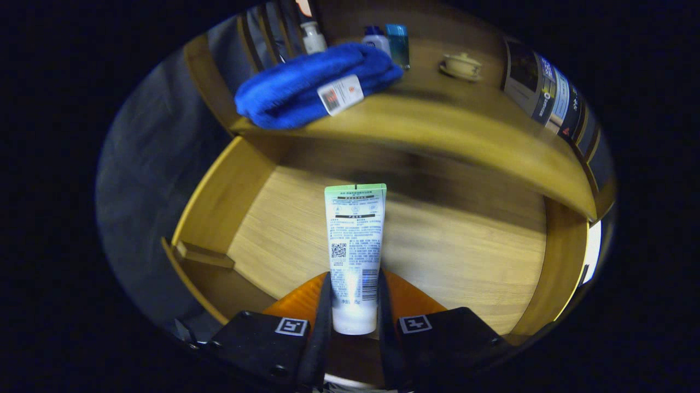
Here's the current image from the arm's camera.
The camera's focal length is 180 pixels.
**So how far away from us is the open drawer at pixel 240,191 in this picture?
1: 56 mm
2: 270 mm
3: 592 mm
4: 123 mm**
2

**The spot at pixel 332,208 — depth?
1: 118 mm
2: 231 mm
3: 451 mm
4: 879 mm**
1

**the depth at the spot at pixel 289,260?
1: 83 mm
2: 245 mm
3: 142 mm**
2

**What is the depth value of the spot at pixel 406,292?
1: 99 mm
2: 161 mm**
1

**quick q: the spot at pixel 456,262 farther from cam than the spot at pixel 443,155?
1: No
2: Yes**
2

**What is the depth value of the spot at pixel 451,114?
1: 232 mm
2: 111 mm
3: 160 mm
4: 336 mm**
3

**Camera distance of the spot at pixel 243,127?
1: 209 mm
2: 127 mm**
1

